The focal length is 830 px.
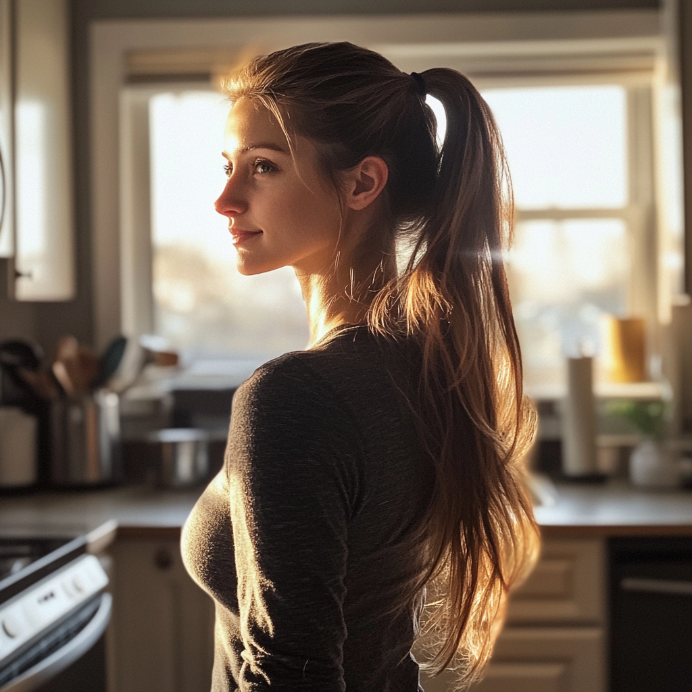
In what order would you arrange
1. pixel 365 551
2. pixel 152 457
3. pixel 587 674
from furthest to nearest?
pixel 152 457, pixel 587 674, pixel 365 551

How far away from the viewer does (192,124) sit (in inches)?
105

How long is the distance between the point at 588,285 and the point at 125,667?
1.75m

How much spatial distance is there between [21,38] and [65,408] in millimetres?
946

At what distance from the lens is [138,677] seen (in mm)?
1873

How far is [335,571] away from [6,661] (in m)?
0.84

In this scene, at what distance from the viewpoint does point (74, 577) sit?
61.6 inches

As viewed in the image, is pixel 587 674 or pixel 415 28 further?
pixel 415 28

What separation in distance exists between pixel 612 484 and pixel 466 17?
1427mm

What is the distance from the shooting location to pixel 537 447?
2.52 metres

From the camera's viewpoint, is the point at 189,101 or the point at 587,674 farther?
the point at 189,101

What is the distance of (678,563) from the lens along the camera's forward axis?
6.00 ft

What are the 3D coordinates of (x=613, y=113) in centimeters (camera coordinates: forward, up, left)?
(261, 73, -84)

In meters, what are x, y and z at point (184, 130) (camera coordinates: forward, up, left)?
(2.69, 0.70, 0.52)

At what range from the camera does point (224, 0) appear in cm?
252

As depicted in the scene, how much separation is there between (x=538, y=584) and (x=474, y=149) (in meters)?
1.31

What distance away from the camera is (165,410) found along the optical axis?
2566 mm

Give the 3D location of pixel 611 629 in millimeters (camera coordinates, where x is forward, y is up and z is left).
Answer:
(1846, -628, -588)

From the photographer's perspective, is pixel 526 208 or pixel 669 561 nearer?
pixel 669 561

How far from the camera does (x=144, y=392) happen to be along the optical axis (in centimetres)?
259

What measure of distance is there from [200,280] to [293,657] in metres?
2.14

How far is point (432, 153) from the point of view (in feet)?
2.67

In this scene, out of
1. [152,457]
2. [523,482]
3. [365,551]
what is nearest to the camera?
[365,551]
